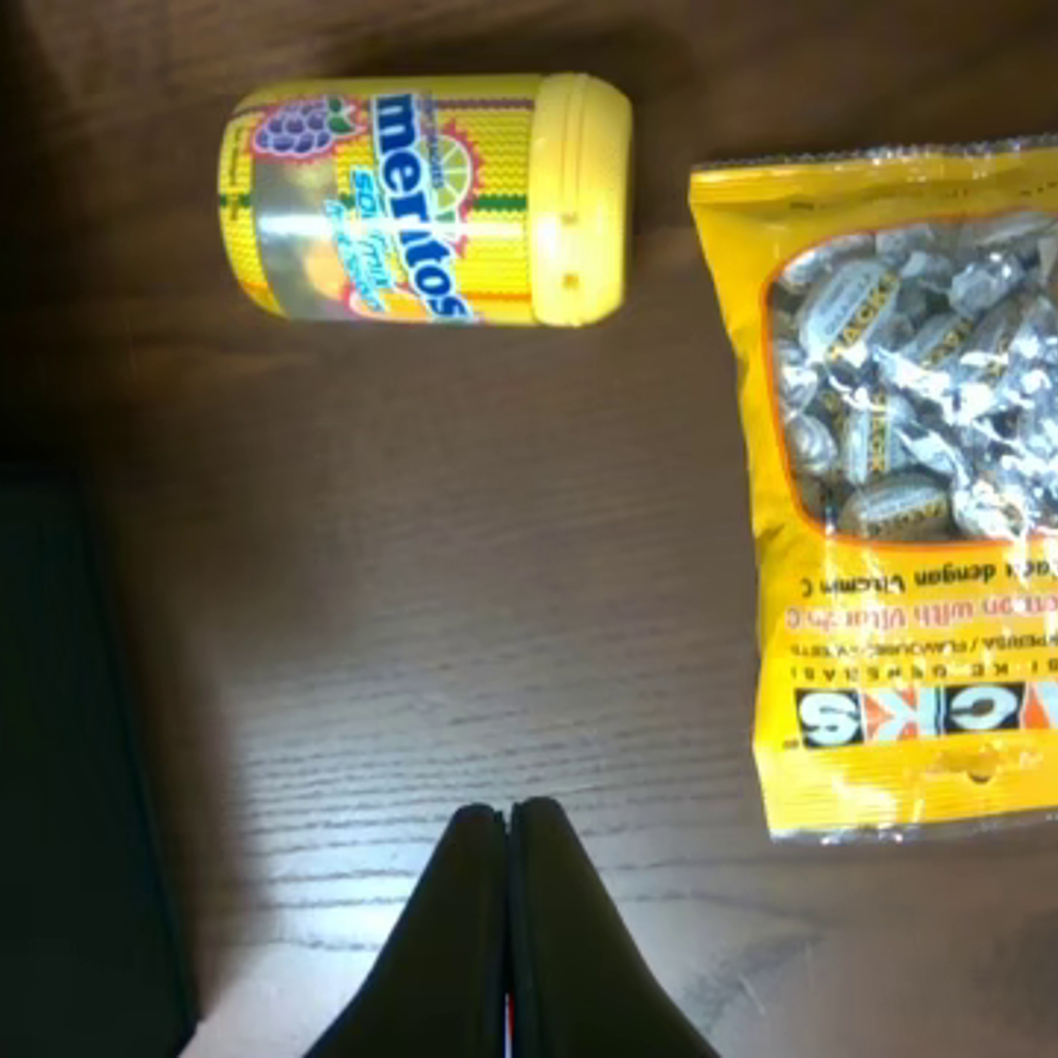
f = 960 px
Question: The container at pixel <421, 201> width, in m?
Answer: 0.054 meters.

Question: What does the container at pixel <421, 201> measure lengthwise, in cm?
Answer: 9.2 centimeters.

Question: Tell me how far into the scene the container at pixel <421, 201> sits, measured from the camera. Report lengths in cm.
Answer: 20.7 centimeters.

